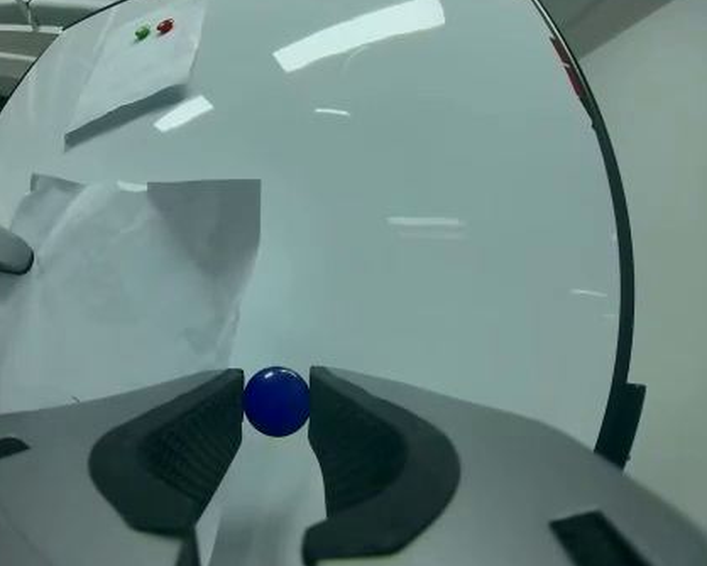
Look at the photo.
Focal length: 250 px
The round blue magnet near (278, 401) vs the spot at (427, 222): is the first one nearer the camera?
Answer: Yes.
